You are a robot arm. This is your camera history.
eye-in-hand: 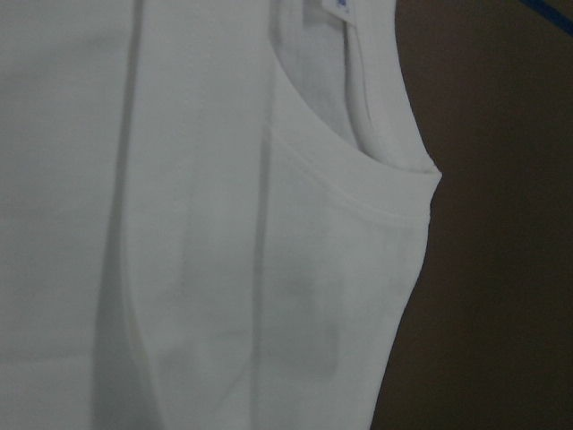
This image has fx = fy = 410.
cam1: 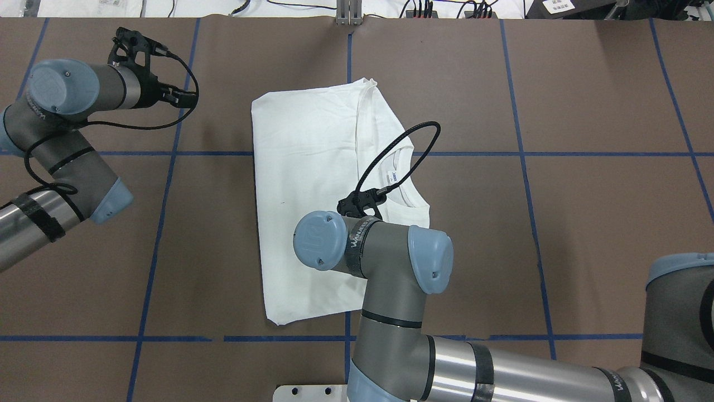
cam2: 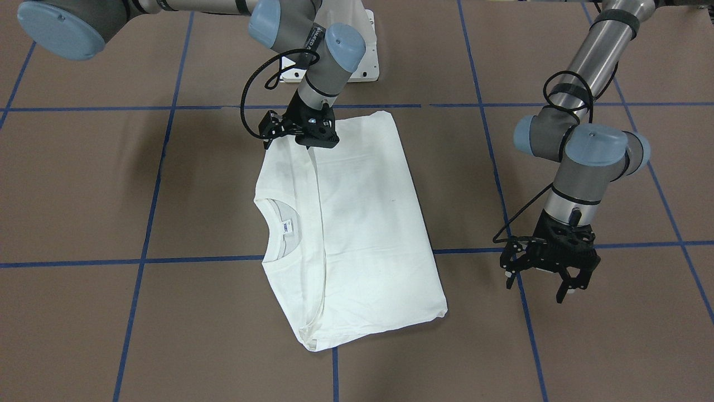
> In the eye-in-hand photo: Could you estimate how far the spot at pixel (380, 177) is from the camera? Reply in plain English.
Measured from the camera, the spot at pixel (380, 177) is 192 millimetres away.
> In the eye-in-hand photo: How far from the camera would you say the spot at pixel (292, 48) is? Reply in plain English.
Along the camera's viewing axis, the spot at pixel (292, 48) is 172 millimetres out.
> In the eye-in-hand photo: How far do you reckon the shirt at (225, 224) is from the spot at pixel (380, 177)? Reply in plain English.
The vector from the shirt at (225, 224) to the spot at pixel (380, 177) has a length of 78 millimetres.
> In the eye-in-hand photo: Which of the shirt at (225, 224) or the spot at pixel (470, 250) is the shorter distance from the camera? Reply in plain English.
Comparing the shirt at (225, 224) and the spot at pixel (470, 250), the smaller distance from the camera belongs to the shirt at (225, 224).
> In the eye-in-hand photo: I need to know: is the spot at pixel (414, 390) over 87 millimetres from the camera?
Yes
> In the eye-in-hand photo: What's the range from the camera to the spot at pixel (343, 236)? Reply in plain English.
The camera's distance to the spot at pixel (343, 236) comes out to 181 millimetres.
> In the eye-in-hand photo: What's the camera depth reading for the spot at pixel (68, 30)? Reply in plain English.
The camera sees the spot at pixel (68, 30) at a depth of 136 millimetres.
